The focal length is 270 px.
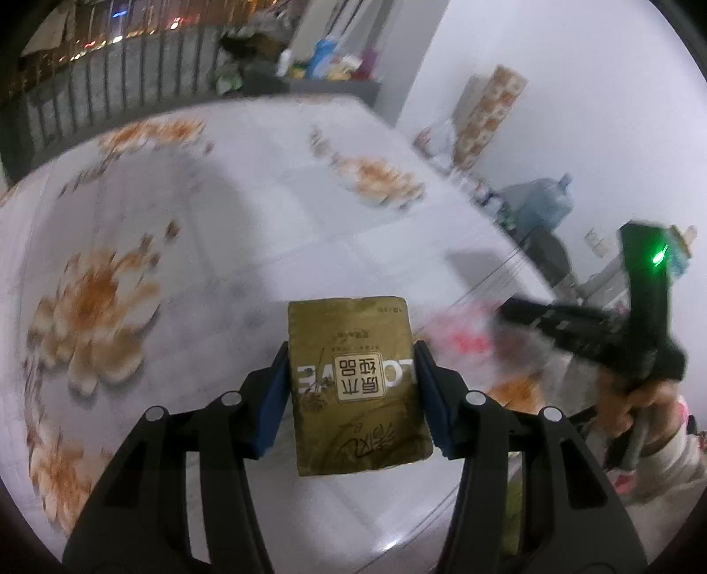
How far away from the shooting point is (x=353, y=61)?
0.954 metres

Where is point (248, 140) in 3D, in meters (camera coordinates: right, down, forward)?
(-0.132, -0.174, 0.286)

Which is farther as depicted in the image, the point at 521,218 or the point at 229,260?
the point at 521,218

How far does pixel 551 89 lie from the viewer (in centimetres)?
94.4

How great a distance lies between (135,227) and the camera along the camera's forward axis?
0.560ft

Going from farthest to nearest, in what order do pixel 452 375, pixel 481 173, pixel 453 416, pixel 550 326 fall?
pixel 481 173
pixel 550 326
pixel 452 375
pixel 453 416

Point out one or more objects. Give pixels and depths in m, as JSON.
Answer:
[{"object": "table", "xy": [199, 221], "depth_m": 0.194}, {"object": "gold tissue pack", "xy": [358, 384], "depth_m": 0.101}]

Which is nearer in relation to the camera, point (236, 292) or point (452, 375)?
point (452, 375)

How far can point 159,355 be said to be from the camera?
12.8cm

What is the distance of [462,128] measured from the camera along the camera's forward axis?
1.412 m

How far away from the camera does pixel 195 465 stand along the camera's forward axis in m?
0.100

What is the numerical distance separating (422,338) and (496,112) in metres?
1.598

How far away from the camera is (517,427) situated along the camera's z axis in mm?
66

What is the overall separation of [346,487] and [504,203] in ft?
5.826

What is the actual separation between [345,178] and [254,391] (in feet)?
0.836

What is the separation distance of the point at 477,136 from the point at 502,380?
1.613m

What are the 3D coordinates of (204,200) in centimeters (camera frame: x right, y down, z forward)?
(-13.6, -7.3, 20.9)

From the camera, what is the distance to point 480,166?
154.9 centimetres
